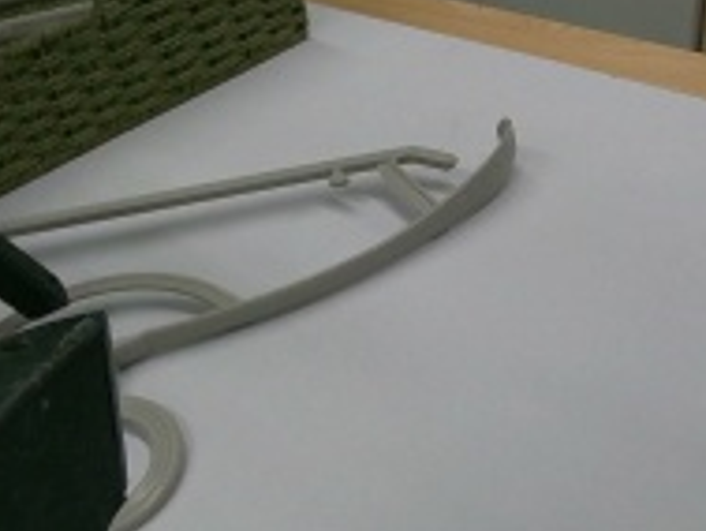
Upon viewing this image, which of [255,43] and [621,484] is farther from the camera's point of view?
[255,43]

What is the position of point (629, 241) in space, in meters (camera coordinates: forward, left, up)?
(0.357, -0.124, 0.011)

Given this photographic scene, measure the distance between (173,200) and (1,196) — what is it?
11.8 cm

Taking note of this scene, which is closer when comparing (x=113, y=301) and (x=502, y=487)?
(x=502, y=487)

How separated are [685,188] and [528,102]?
11.9 centimetres

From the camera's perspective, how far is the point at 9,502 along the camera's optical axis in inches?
2.76

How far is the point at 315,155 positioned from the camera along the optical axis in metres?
0.454

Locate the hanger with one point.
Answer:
[341,267]

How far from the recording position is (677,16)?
1.459 meters

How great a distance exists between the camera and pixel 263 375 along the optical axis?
1.068ft

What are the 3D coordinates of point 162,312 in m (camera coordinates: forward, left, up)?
(0.366, 0.083, -0.021)

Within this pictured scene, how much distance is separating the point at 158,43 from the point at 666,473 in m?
0.385

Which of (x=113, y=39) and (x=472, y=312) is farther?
(x=113, y=39)

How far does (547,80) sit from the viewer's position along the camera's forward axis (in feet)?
1.582

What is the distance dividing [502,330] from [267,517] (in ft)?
0.387

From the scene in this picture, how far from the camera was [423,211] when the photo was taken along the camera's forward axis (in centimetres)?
38.1

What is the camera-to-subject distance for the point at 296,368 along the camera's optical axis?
1.067 feet

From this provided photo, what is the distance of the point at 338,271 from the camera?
0.357 m
